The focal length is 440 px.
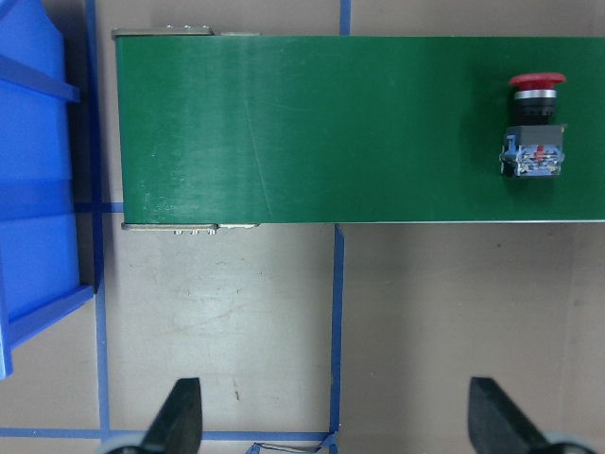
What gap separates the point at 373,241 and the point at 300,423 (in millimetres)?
206

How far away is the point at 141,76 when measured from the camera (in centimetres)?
34.8

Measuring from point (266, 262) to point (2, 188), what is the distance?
22.7 cm

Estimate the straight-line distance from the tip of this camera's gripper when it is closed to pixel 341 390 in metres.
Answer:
0.32

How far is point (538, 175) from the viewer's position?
0.34 m

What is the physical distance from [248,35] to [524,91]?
0.22 meters

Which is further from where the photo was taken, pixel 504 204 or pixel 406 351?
pixel 406 351

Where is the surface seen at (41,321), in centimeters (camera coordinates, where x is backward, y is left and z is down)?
(-34.9, 21.0, 7.4)

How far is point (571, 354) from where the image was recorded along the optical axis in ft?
1.50

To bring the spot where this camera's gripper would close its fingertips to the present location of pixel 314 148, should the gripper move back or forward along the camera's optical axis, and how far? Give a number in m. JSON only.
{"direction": "forward", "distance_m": 0.197}

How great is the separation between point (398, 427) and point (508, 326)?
155 mm

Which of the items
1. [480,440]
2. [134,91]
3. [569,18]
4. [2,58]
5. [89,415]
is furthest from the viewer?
[89,415]

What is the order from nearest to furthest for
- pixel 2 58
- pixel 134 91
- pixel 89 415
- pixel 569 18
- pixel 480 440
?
pixel 480 440
pixel 2 58
pixel 134 91
pixel 569 18
pixel 89 415

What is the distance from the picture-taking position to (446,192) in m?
0.36

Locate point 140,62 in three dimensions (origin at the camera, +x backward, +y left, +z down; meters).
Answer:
(-0.346, 0.130, -0.131)

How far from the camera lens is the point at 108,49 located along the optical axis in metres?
0.41

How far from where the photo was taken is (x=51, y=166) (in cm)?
38.2

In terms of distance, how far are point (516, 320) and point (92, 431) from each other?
0.46 meters

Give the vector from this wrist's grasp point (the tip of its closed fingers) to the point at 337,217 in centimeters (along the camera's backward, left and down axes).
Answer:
(-20.2, -1.4, -6.7)

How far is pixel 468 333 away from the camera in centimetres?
45.1

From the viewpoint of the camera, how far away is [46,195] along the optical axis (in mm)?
375

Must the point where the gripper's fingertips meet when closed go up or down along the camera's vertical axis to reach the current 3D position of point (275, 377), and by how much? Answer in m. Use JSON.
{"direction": "down", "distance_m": 0.097}

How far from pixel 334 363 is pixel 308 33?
1.072ft

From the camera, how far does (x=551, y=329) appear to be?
17.81 inches

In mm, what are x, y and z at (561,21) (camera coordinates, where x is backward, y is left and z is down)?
(-417, -246, -198)

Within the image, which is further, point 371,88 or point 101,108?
point 101,108

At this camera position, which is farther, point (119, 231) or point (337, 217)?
point (119, 231)
